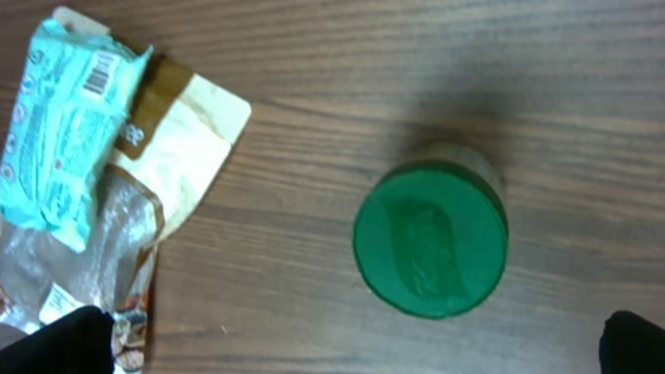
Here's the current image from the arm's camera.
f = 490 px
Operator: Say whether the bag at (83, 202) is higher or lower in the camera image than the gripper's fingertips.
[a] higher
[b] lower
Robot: a
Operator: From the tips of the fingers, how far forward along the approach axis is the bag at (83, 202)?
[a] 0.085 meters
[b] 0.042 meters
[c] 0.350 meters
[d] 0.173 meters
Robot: d
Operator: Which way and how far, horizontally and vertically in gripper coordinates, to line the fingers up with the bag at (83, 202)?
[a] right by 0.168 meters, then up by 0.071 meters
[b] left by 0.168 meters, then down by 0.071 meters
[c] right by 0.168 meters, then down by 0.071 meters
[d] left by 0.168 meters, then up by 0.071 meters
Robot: b
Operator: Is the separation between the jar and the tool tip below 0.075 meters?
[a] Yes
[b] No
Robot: b
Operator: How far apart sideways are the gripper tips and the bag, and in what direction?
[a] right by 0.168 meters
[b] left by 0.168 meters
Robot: b
